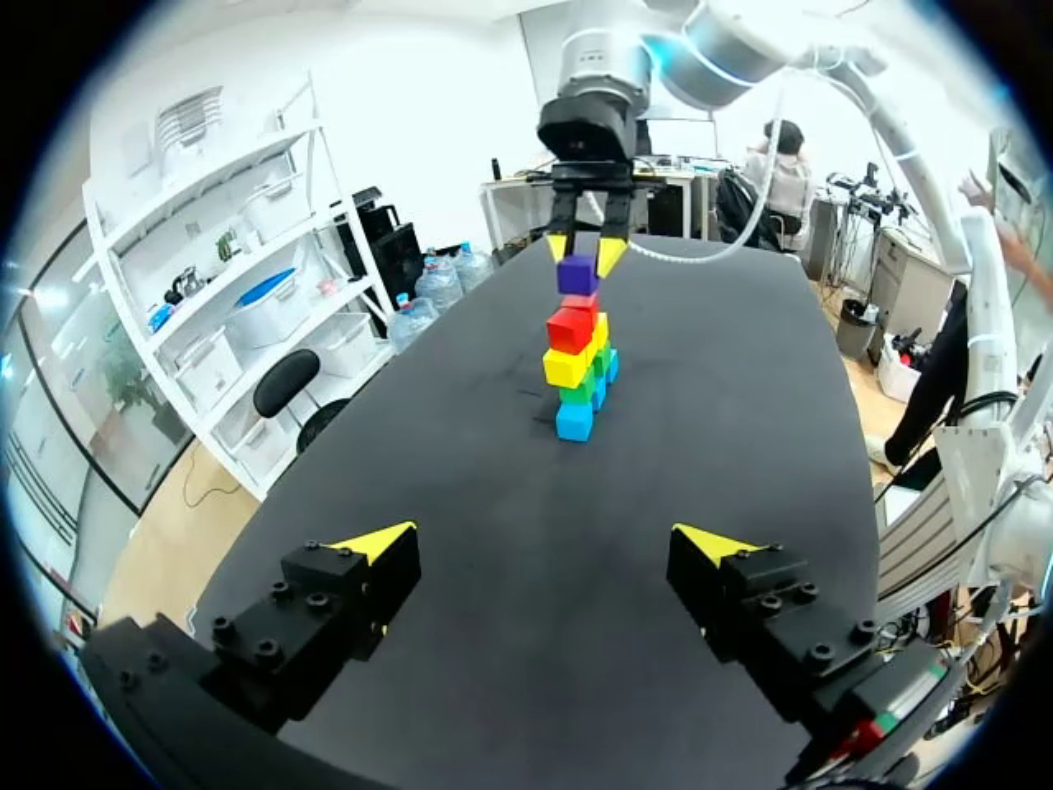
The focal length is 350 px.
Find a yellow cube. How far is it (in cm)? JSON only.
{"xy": [565, 369], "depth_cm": 31.4}
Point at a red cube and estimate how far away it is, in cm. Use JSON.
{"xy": [568, 325], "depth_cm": 30.2}
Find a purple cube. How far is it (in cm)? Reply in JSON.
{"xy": [576, 272], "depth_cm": 28.8}
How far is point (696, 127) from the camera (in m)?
1.971
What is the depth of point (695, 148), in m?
2.112
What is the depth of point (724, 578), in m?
0.065
